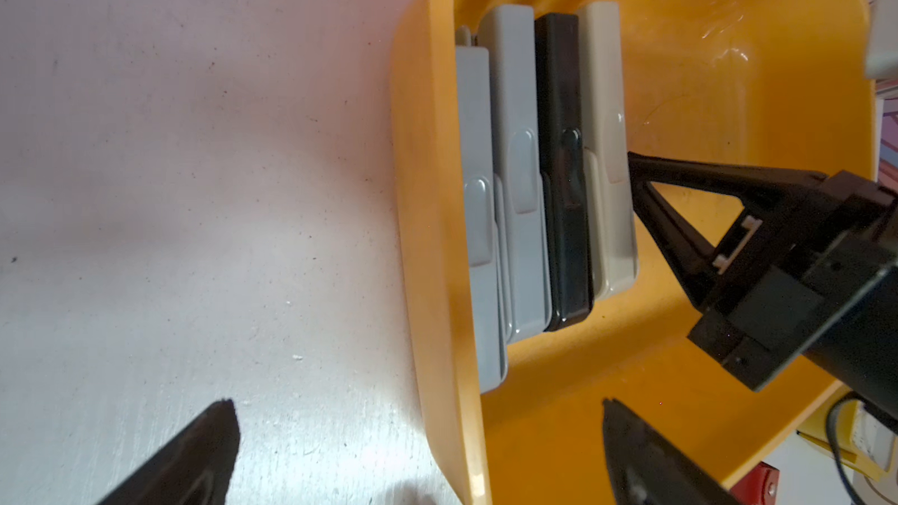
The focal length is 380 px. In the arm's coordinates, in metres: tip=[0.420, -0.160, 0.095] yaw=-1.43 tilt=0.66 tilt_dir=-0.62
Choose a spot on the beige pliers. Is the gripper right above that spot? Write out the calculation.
Beige pliers: pixel (609, 143)
Spot straight below the gripper: (328, 334)
Error right in the picture: about 0.127 m
Error up in the picture: about 0.081 m
Picture right, in the arm's axes = (cos(yaw), sin(yaw)) = (cos(-1.43), sin(-1.43)) = (0.140, -0.990)
Picture up, in the arm's axes = (-sin(yaw), cos(yaw)) = (0.990, 0.140)
Move = error right * picture right + error up * picture up = 0.127 * (0.140, -0.990) + 0.081 * (0.990, 0.140) = (0.098, -0.114) m
New position = tip + move = (0.420, -0.160) + (0.098, -0.114) = (0.518, -0.274) m
Length of the move = sqrt(0.098^2 + (-0.114)^2) = 0.150 m
Lined up (within 0.02 m)? 0.150 >= 0.02, so no
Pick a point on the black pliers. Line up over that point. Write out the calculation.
Black pliers: pixel (564, 115)
Spot straight below the gripper: (328, 334)
Error right in the picture: about 0.097 m
Error up in the picture: about 0.091 m
Picture right, in the arm's axes = (cos(yaw), sin(yaw)) = (cos(-1.43), sin(-1.43)) = (0.140, -0.990)
Picture up, in the arm's axes = (-sin(yaw), cos(yaw)) = (0.990, 0.140)
Move = error right * picture right + error up * picture up = 0.097 * (0.140, -0.990) + 0.091 * (0.990, 0.140) = (0.104, -0.083) m
New position = tip + move = (0.420, -0.160) + (0.104, -0.083) = (0.524, -0.243) m
Length of the move = sqrt(0.104^2 + (-0.083)^2) = 0.133 m
Lined up to begin with (within 0.02 m)? 0.133 >= 0.02, so no
